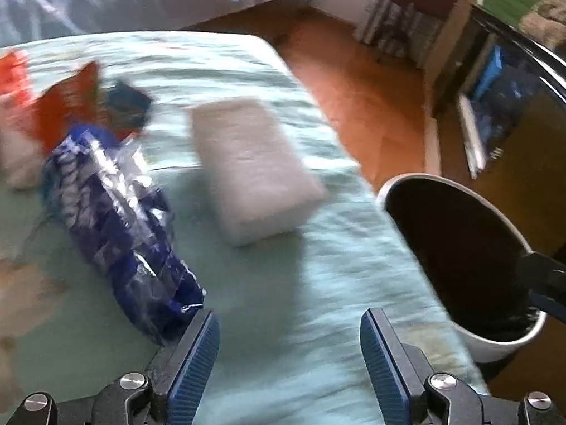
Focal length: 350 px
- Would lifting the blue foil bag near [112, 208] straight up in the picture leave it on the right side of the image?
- no
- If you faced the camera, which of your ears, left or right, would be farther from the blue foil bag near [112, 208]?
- left
